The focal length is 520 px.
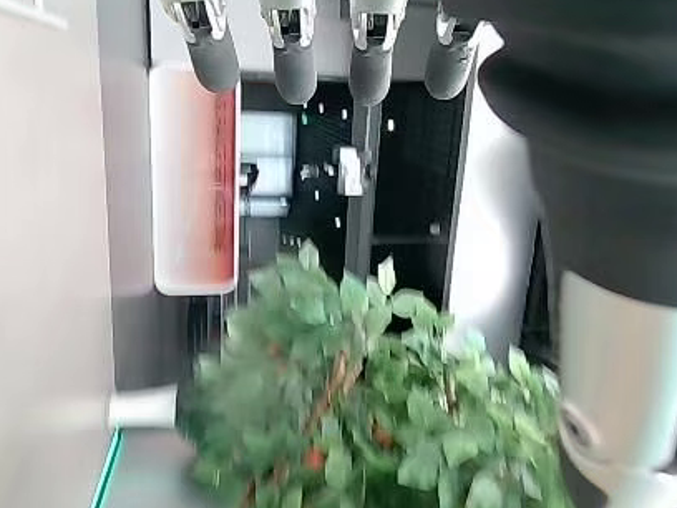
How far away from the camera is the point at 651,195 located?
6.8cm

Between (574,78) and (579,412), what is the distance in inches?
2.52

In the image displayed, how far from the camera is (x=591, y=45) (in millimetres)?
62

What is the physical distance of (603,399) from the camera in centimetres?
9.3

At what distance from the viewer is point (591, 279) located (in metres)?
0.08

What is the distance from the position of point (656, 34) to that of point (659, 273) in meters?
0.03

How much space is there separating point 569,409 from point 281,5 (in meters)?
0.14

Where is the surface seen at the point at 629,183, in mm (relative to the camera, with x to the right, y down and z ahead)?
(39, -9, 69)

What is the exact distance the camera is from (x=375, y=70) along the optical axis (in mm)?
202

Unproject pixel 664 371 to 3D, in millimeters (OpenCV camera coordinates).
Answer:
(53, 19, 83)

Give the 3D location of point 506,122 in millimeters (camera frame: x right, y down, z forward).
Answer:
(26, -20, 80)

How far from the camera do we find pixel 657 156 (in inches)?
2.49

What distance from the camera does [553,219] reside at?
84 mm

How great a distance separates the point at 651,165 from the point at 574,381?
1.89 inches

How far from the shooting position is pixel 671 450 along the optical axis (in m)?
0.09

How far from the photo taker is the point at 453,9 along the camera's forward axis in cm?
7.8
